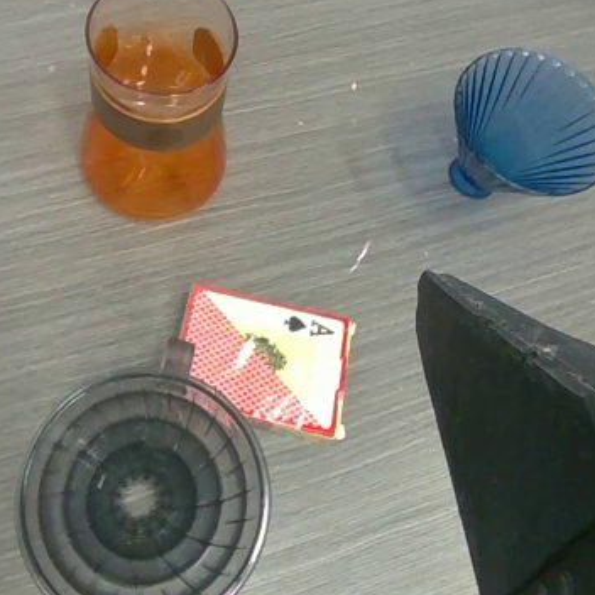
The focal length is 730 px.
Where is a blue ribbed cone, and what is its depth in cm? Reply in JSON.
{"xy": [533, 117], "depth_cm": 44.1}
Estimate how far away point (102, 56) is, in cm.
36.6
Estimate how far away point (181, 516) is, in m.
0.37
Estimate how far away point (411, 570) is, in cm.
37.5
